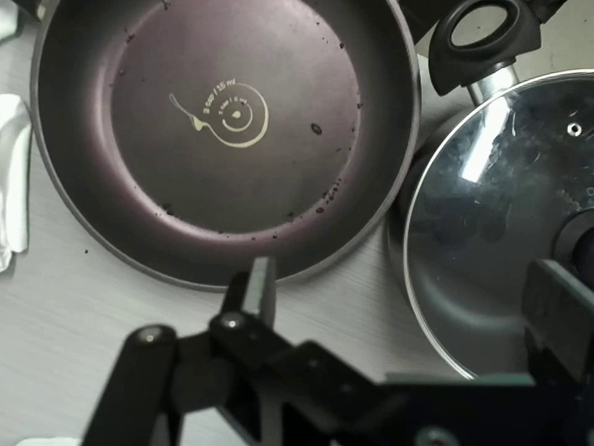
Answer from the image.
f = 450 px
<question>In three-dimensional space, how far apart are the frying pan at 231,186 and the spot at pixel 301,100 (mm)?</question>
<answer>About 106 millimetres.</answer>
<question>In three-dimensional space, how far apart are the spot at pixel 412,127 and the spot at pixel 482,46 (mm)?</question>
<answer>About 83 millimetres.</answer>
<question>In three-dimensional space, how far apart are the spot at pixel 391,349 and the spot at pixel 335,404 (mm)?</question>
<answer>About 388 millimetres.</answer>
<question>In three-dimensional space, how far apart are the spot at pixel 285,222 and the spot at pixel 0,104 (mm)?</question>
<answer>About 277 millimetres.</answer>
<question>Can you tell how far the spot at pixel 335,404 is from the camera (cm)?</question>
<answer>About 8.2 centimetres.</answer>
